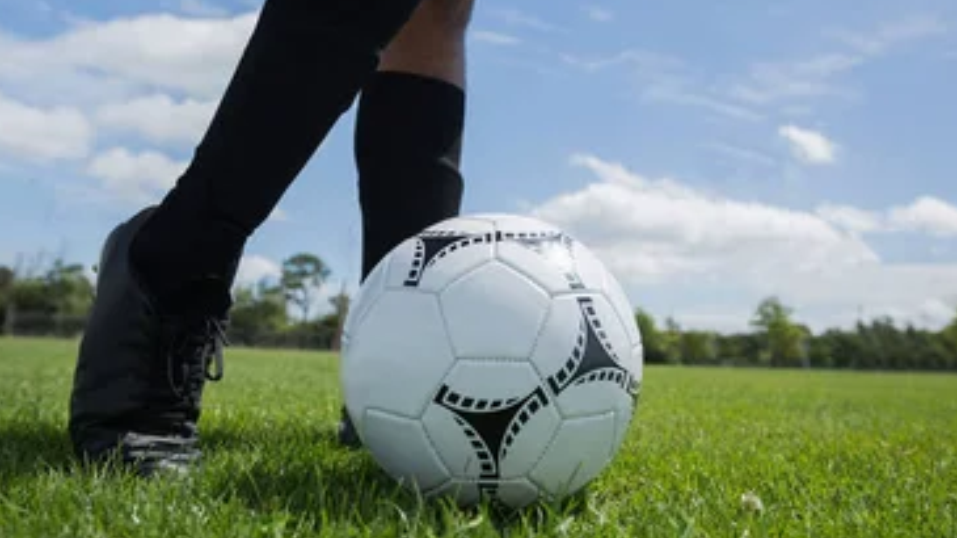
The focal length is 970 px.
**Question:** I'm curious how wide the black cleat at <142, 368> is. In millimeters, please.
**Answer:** Approximately 118 millimeters.

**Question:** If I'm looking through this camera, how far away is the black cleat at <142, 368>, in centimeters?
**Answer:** Approximately 79.0 centimeters.

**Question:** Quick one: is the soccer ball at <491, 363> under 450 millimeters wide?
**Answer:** Yes.

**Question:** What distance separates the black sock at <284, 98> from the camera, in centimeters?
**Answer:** Approximately 72.0 centimeters.

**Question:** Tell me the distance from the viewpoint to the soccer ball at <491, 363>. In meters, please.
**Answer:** Approximately 0.710 meters.

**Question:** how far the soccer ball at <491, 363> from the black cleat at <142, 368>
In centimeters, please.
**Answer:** Approximately 29.6 centimeters.

